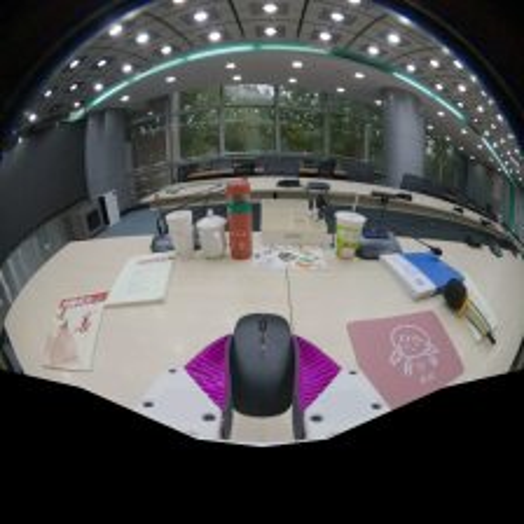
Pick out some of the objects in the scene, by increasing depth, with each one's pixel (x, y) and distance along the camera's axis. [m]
- pink mouse pad: [410, 356], 0.271 m
- blue and white book: [422, 274], 0.458 m
- white paper notebook: [146, 277], 0.505 m
- red bottle: [239, 190], 0.515 m
- white cup: [349, 225], 0.517 m
- white lidded mug: [211, 228], 0.545 m
- white lidded mug: [178, 223], 0.550 m
- white cup: [178, 223], 0.550 m
- white cup: [214, 242], 0.570 m
- white cup: [183, 244], 0.588 m
- colorful sticker sheet: [265, 256], 0.618 m
- beige box: [284, 223], 0.689 m

